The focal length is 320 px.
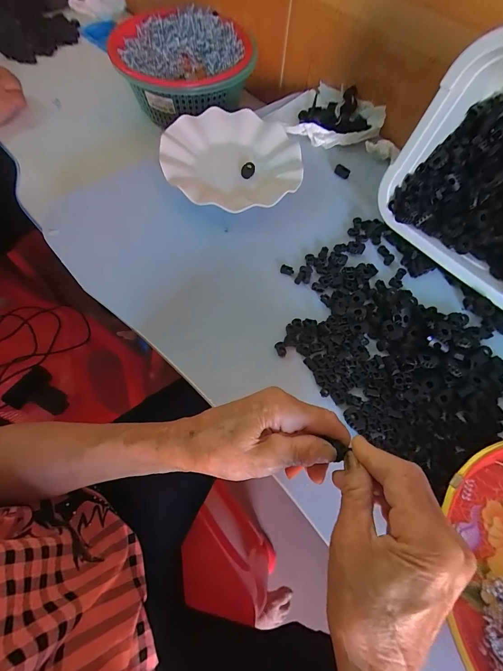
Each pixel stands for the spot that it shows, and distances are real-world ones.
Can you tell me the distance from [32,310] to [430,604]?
67.9cm

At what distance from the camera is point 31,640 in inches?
7.42

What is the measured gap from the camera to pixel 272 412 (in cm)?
22.1

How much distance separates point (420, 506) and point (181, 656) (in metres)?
0.350

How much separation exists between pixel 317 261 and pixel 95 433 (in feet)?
0.951

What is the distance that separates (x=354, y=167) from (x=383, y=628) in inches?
19.20

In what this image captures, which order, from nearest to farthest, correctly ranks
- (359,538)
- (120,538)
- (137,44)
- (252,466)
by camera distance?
1. (359,538)
2. (252,466)
3. (120,538)
4. (137,44)

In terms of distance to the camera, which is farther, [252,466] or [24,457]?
[24,457]

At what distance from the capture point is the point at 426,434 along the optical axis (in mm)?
299

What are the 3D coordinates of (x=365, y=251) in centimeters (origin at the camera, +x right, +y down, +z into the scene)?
(14.0, -10.4, 39.0)

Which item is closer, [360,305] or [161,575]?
[360,305]

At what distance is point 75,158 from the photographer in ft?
2.017

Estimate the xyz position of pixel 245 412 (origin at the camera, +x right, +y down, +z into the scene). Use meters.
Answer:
(-0.004, 0.055, 0.224)

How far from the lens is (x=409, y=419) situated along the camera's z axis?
30.4cm

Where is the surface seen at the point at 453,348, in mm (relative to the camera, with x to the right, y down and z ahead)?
(211, 13, 331)

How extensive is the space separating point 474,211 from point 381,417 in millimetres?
272

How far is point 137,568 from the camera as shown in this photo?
12.27 inches

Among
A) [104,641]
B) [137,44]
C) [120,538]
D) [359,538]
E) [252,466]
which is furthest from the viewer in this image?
[137,44]

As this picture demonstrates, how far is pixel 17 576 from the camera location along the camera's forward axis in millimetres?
206

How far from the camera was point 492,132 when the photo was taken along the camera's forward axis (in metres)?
0.356

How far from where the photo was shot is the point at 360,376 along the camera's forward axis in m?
0.321

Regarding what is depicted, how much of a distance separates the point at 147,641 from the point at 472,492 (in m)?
0.318

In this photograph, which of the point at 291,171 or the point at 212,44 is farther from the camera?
the point at 212,44
